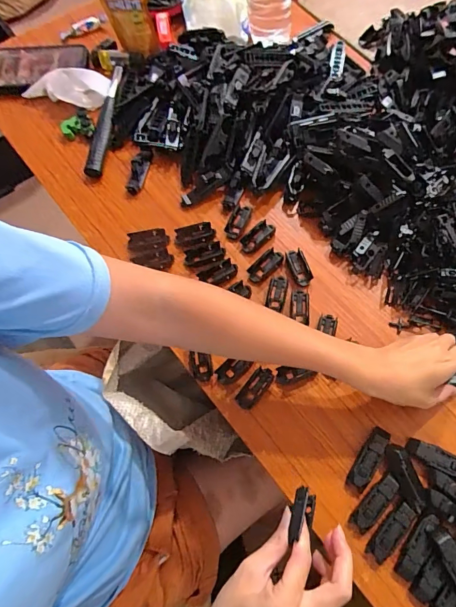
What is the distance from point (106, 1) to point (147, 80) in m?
0.111

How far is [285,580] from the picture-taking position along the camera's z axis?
269mm

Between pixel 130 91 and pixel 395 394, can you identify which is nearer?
pixel 395 394

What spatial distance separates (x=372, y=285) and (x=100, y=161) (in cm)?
40.4

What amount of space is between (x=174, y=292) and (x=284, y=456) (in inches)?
8.14

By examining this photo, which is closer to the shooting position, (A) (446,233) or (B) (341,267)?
(A) (446,233)

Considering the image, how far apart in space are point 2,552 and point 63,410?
0.116m

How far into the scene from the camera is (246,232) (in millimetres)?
504

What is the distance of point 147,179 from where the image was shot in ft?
1.869

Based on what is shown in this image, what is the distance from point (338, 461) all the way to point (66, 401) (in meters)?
0.265

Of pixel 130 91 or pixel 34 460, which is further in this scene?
pixel 130 91

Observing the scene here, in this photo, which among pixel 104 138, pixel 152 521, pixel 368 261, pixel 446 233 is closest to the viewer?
pixel 446 233

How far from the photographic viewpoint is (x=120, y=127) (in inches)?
23.54

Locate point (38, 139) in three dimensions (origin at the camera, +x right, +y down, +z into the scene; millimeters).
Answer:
(-255, -228, 637)

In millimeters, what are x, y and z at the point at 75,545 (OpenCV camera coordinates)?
(-119, 200, 326)

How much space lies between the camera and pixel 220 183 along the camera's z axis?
535 mm

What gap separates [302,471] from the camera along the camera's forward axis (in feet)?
1.240

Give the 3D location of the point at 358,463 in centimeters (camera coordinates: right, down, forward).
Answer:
(13.6, 16.5, 36.1)

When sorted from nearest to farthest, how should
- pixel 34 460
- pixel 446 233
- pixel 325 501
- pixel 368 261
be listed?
pixel 34 460
pixel 325 501
pixel 446 233
pixel 368 261

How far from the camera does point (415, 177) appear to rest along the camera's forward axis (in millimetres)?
433

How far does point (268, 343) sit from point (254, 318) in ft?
0.086

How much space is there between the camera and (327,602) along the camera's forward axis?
0.839 ft

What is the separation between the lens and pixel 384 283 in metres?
0.450
